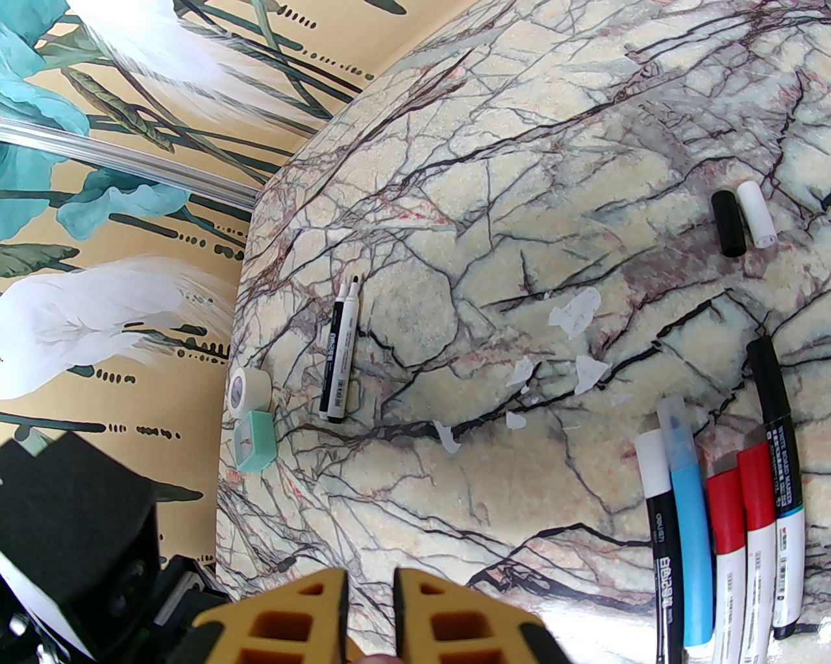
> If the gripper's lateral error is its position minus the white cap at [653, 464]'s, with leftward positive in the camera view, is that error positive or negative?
Positive.
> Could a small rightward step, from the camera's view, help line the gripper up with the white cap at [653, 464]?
Yes.
